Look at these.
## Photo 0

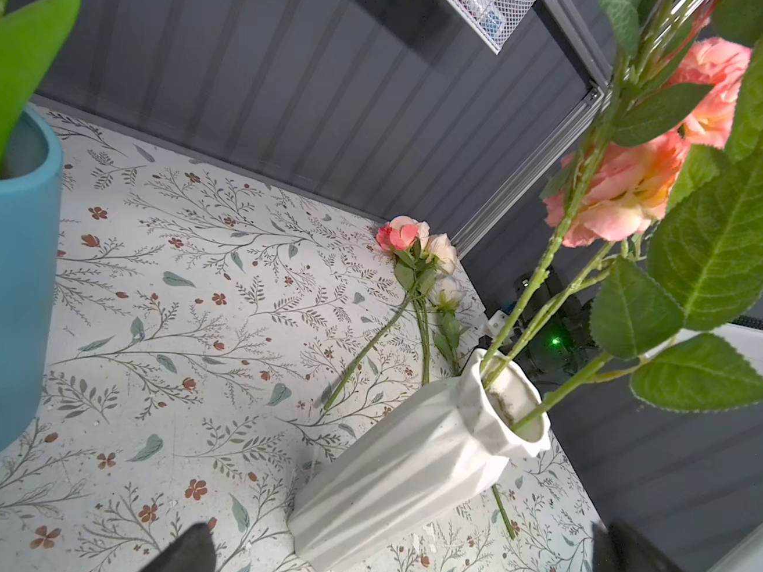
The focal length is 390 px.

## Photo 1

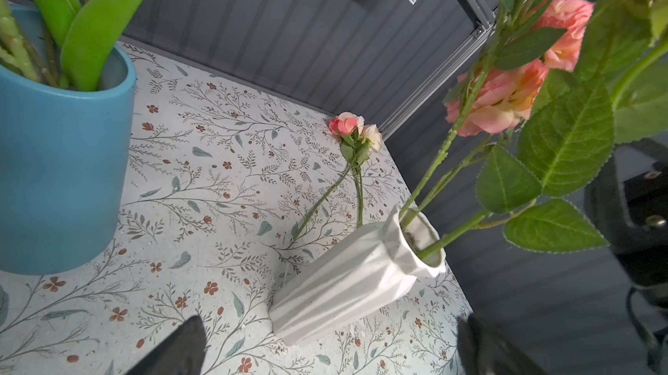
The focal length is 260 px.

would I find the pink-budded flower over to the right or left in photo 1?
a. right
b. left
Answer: a. right
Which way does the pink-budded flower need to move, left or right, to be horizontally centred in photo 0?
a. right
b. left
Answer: b. left
